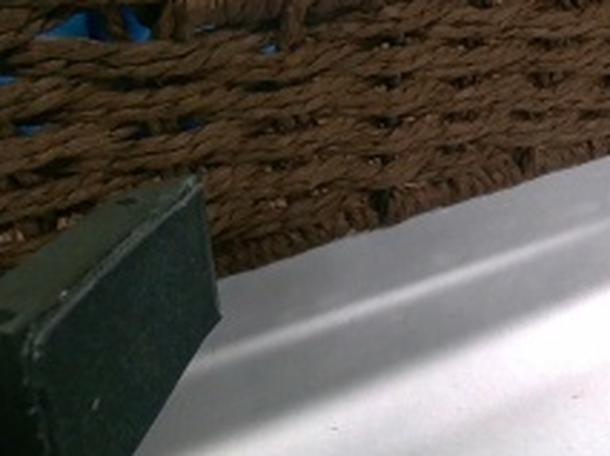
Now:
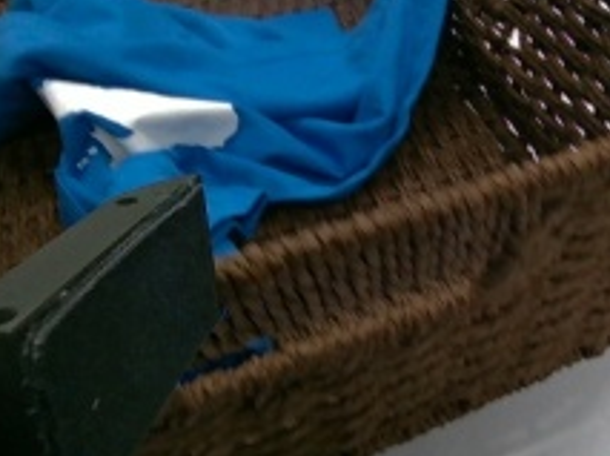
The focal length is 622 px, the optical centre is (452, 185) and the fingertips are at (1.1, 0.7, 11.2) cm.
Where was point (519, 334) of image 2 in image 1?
[603, 53]
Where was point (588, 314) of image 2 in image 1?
out of view
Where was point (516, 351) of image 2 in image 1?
[595, 84]
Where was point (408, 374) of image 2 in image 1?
[471, 70]
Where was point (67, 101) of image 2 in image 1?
out of view
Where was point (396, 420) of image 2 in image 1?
[445, 157]
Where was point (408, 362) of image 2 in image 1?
[475, 44]
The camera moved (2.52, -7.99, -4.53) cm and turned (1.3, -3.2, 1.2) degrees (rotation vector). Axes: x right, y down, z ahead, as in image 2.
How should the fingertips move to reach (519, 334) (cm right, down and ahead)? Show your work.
Same point in image 1: (603, 53)
Lens distortion: small
Without the rotation = (603, 53) rotated by (-1.3, 3.2, -1.2) degrees = (637, 62)
Shift in y = 62 - 334 = -272 px
Pixels from centre = 62 - 185 = -123 px
Depth = (focal length * move down - pixels from centre * move ahead) / shift = (622 * (-7.99) - (-123) * (-4.53)) / (-272) = (-4969.78 - 557.19) / (-272) = -5526.97 / (-272) = 20.3 cm
Right of the camera = (x - centre x) * depth / focal length = (519 - 452) * 20.3 / 622 = 2.2 cm
Down from the camera = (y - centre y) * depth / focal length = (334 - 185) * 20.3 / 622 = 4.9 cm
Offset = (right, down, depth) - fingertips = (2.2, 4.9, 20.3) - (1.1, 0.7, 11.2) = (1.1, 4.2, 9.1) cm
Would closing now pinch that exact spot? no
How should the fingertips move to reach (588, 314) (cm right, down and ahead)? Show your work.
Same point in image 1: out of view, so can't triangulate
Estimated depth ~ 21.5 cm
Right of the camera = (x - centre x) * depth / focal length = (588 - 452) * 21.5 / 622 = 4.7 cm
Down from the camera = (y - centre y) * depth / focal length = (314 - 185) * 21.5 / 622 = 4.5 cm
Offset = (right, down, depth) - fingertips = (4.7, 4.5, 21.5) - (1.1, 0.7, 11.2) = (3.6, 3.8, 10.3) cm
Would closing now pinch that exact spot? no
